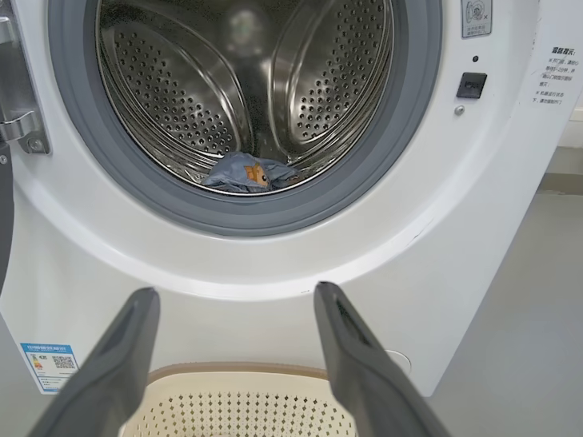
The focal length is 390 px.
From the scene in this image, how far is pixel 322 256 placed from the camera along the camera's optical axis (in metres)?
0.44

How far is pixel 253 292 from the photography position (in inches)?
17.66

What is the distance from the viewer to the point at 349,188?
1.314ft

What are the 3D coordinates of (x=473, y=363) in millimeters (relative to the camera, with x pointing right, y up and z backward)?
(296, -239, -676)

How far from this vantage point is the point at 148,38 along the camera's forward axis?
56.1 centimetres

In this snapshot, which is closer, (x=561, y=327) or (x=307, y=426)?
(x=307, y=426)

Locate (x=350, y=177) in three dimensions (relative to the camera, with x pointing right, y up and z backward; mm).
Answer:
(57, 39, -395)

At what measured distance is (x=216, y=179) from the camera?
0.48 m

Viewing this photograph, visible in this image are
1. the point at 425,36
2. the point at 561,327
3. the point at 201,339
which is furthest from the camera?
the point at 561,327

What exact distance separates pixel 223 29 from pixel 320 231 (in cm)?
36.1

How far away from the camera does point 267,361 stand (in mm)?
506

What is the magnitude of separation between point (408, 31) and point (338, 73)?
333 mm

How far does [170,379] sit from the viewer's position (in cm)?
44.8

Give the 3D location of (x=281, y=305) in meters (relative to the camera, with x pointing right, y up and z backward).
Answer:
(-0.012, -0.100, -0.454)

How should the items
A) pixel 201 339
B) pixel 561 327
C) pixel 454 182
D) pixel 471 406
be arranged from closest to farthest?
pixel 454 182 → pixel 201 339 → pixel 471 406 → pixel 561 327

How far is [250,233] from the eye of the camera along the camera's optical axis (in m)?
0.42

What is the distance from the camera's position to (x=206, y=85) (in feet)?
1.98

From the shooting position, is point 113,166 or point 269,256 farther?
point 269,256

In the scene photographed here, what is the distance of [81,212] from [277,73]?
394 mm

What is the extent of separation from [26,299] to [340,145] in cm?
38.3

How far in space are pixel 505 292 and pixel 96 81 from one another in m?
0.84

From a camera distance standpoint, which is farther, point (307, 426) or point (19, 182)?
point (307, 426)

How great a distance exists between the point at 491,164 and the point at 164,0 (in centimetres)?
48.9
